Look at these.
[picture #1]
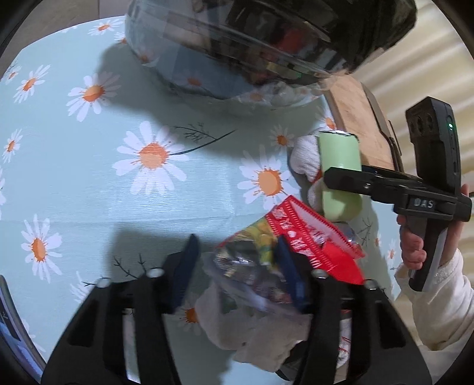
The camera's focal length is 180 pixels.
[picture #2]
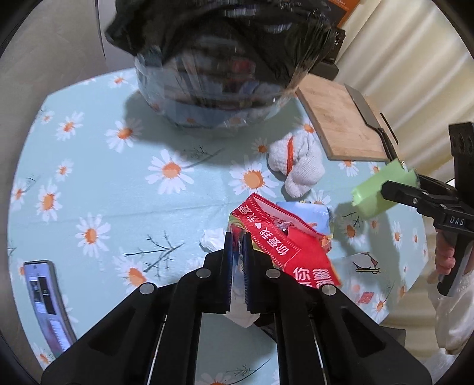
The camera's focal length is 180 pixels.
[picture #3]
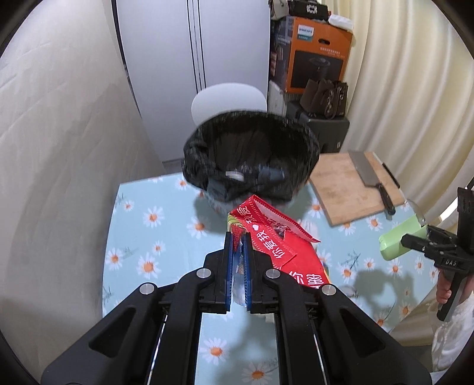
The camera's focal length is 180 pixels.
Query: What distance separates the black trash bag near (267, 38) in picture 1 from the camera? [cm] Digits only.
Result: 6.8
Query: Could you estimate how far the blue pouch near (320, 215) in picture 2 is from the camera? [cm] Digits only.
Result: 20.1
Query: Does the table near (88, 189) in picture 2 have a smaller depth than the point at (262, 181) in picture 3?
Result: Yes
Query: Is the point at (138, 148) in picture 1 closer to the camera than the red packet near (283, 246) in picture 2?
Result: Yes
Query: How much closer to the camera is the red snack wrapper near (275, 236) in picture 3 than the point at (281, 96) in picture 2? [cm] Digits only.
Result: 2.7
